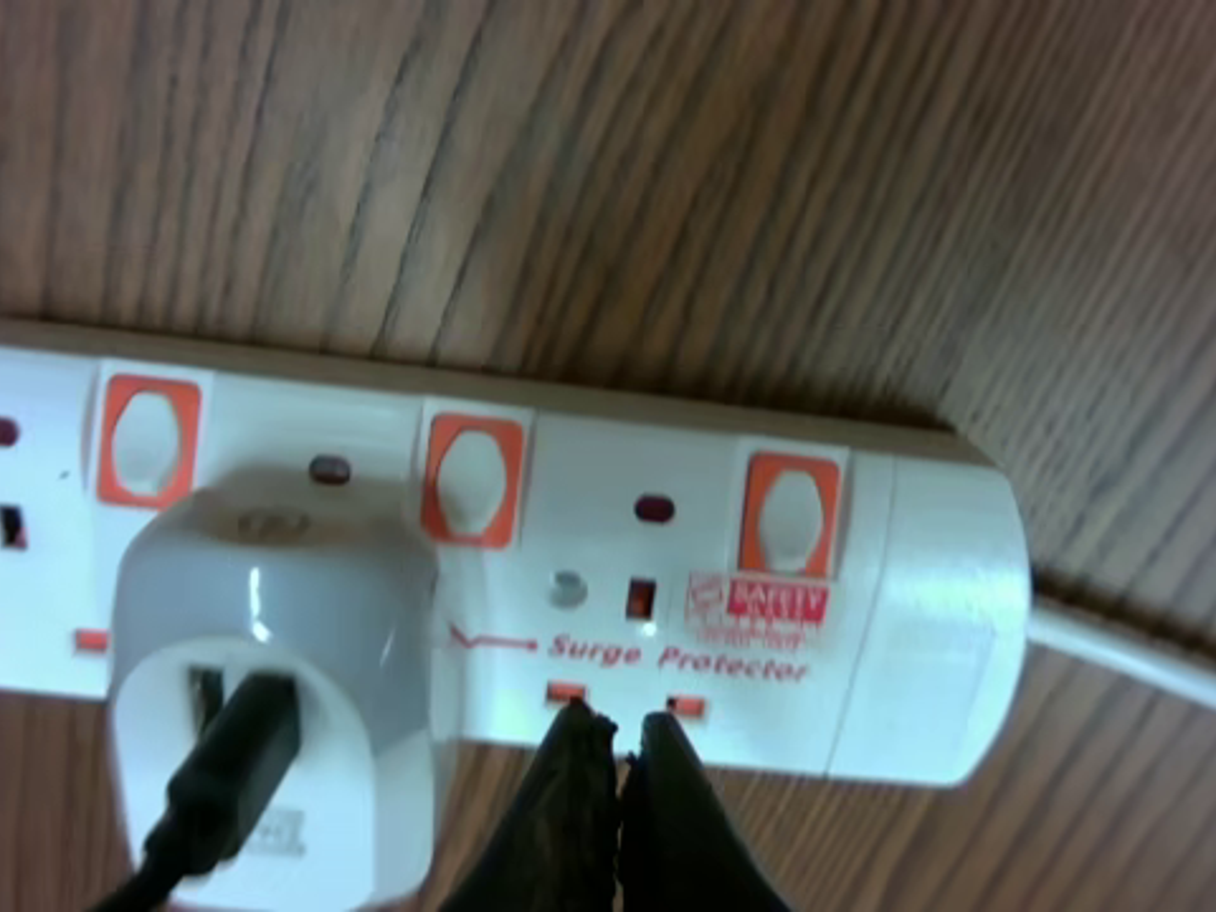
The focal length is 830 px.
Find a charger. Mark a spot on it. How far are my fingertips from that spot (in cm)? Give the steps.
Where the fingertips would meet: pixel (634, 754), depth ≈ 9.5 cm
Charger: pixel (229, 773), depth ≈ 9.9 cm
Ahead = object depth - fingertip depth = 9.9 - 9.5 = 0.4 cm
Right of the fingertips ≈ -4.9 cm
Down from the fingertips ≈ 0.4 cm
Total distance = √(ahead² + right² + down²) = √(0.4² + (-4.9)² + 0.4²) = 4.9 cm
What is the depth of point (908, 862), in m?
0.20
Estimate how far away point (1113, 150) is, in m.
0.14
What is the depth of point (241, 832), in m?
0.10
